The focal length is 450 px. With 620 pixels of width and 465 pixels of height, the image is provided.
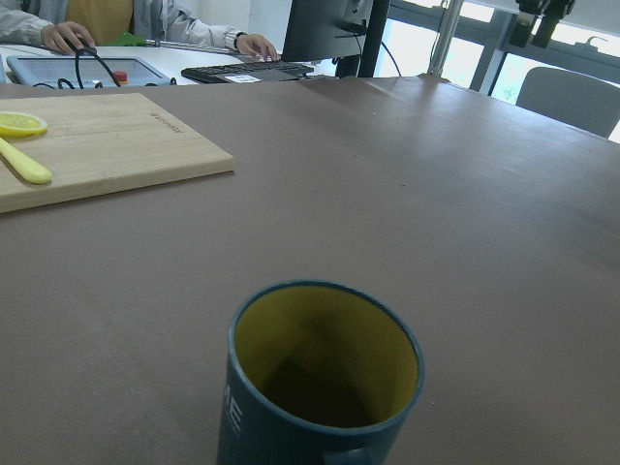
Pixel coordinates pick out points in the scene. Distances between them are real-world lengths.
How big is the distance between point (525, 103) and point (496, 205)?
179.4 cm

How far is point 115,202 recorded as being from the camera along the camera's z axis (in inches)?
16.74

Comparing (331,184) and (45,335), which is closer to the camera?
(45,335)

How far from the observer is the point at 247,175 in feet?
1.73

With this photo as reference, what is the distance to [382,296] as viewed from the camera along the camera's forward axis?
1.254 feet

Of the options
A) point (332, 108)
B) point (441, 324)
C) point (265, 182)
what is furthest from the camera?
point (332, 108)

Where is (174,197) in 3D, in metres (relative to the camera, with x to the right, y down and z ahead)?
(-0.137, -0.038, 0.455)

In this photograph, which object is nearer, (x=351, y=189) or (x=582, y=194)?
(x=351, y=189)

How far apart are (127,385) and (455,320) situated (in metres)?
0.26

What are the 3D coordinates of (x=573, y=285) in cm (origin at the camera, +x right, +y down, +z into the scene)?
(27.0, 5.2, 46.0)

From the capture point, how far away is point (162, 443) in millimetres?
237

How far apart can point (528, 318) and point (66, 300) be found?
14.66 inches

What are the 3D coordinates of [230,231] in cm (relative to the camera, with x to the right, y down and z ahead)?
(-7.5, -0.3, 42.1)

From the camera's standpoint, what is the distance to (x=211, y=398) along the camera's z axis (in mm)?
266

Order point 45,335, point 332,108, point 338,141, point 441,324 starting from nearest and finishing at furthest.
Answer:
point 45,335 → point 441,324 → point 338,141 → point 332,108

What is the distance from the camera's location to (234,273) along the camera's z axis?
370 mm

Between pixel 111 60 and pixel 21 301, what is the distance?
0.97 m

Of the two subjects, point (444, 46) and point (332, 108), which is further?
point (444, 46)

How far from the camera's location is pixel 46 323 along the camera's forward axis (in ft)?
0.95

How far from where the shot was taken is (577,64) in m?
2.29

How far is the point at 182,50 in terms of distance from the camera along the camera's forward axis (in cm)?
145.2

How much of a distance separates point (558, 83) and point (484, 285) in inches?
78.44

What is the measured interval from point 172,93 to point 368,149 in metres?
0.33
